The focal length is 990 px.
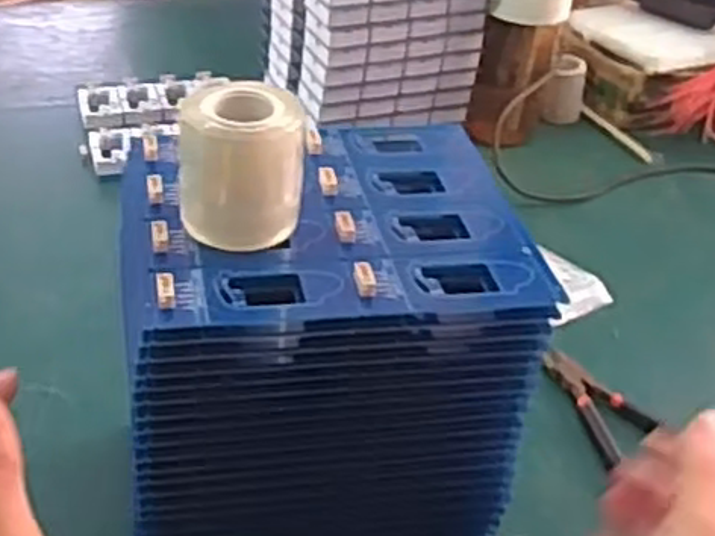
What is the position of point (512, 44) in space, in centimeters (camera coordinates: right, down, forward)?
(14.9, -21.8, 97.9)

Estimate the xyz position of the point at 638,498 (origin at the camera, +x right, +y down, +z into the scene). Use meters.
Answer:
(0.139, 0.115, 0.534)

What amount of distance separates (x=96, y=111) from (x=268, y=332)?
0.614 meters

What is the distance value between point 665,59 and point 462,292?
2.121 feet

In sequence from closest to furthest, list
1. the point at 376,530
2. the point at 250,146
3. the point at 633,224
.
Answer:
1. the point at 250,146
2. the point at 376,530
3. the point at 633,224

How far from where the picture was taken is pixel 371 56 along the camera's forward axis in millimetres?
920

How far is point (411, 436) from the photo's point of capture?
1.684 feet

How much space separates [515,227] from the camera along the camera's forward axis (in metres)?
0.506

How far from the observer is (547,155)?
100.5cm

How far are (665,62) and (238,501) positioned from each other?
2.351 ft

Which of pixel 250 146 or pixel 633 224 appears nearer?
pixel 250 146

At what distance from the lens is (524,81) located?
99.5cm

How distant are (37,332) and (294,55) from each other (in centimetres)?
39.1

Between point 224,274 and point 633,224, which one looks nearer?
point 224,274

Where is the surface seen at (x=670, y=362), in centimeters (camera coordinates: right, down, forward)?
(23.2, 6.9, 79.4)

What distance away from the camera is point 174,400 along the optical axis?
1.520 feet

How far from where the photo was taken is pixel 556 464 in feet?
2.245

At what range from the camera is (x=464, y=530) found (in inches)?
21.80

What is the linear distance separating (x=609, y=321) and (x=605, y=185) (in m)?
0.207

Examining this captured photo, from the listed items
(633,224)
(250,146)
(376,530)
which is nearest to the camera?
(250,146)

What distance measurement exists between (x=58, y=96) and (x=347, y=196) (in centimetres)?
61.0

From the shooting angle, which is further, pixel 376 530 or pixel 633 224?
pixel 633 224

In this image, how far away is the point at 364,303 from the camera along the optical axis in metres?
0.453
